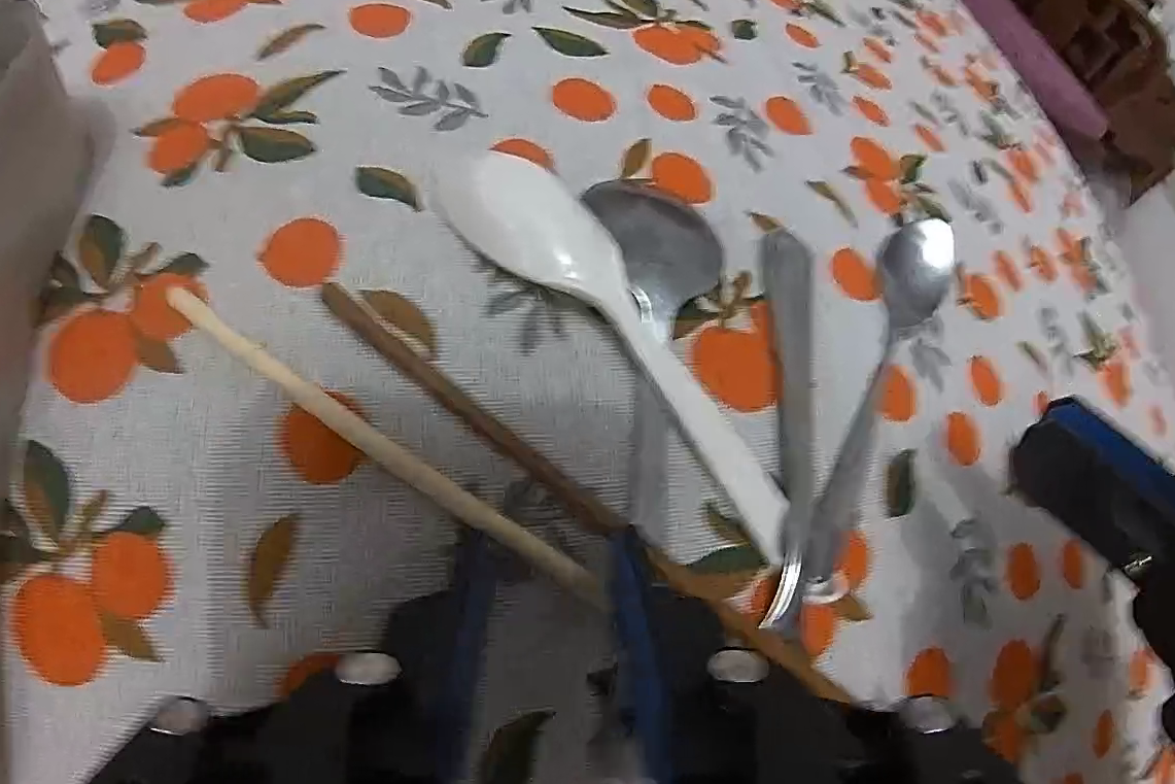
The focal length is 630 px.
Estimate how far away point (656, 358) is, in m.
0.148
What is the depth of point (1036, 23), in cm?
84.7
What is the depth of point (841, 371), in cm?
17.6
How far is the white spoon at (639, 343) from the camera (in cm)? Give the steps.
True size ≈ 11.4 cm
Edge pixels: (466, 162), (774, 484)
Size in the image = sqrt((774 - 466)^2 + (484 - 162)^2) = 446 px
Distance from the camera = focal length * true size / size in the image = 630 * 11.4 / 446 = 16.1 cm
